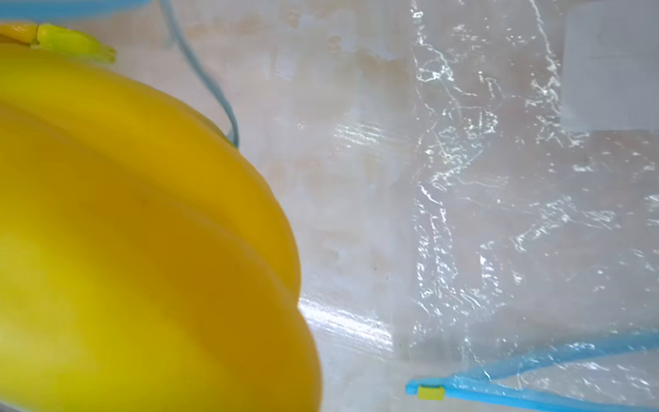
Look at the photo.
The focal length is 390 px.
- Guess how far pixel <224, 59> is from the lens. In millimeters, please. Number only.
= 226
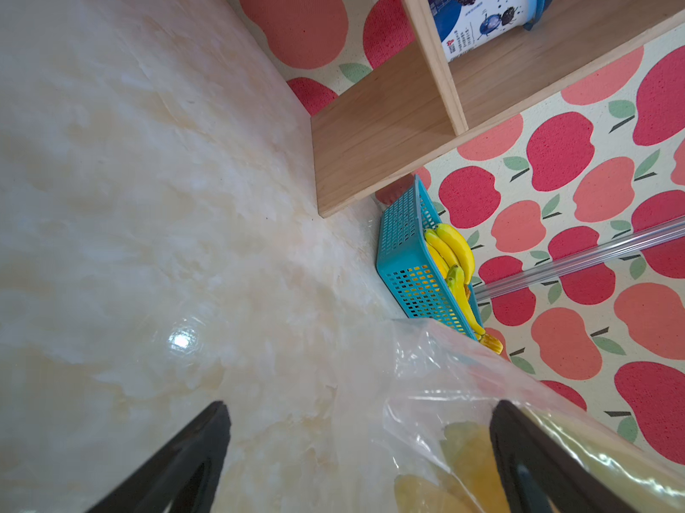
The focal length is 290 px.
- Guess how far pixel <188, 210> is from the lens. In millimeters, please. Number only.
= 234
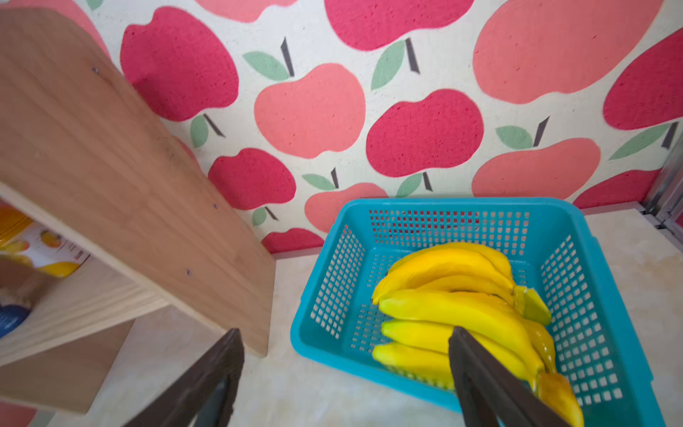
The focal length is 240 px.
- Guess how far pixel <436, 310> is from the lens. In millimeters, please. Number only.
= 284
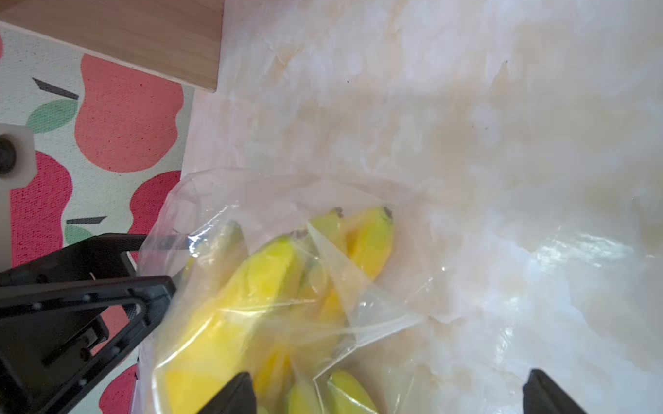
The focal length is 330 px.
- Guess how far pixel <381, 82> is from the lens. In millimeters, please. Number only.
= 219
